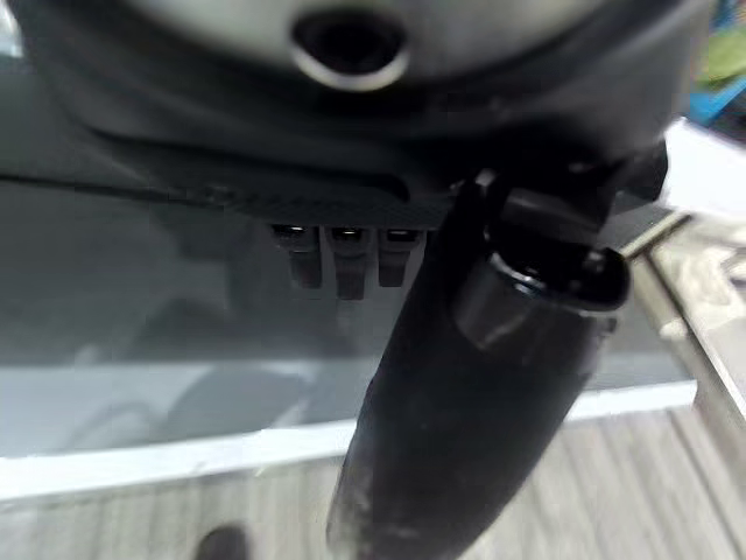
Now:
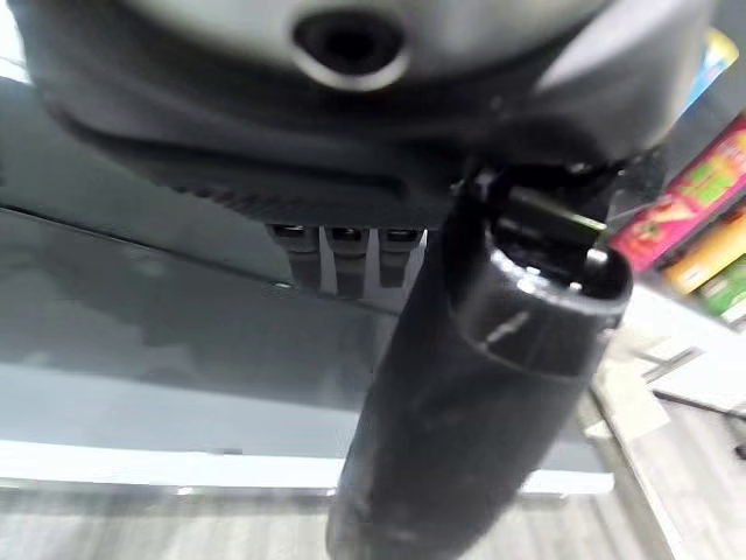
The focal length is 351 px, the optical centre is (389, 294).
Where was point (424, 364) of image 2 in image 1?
on the gripper
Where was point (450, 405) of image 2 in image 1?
on the gripper
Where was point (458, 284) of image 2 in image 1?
on the gripper
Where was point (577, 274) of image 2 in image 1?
on the gripper
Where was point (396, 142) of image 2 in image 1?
on the gripper
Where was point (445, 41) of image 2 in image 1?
on the gripper
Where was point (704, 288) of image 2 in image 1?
out of view
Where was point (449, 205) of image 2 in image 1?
on the gripper
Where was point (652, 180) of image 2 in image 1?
on the gripper
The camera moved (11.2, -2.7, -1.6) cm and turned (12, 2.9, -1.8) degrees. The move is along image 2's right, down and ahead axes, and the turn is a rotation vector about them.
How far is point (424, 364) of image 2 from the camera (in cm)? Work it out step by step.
Match in image 1: it moves with the camera, so can't triangulate
Estimated depth ≈ 6.2 cm
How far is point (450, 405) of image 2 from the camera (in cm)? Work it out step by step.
Match in image 1: it moves with the camera, so can't triangulate
Estimated depth ≈ 6.1 cm
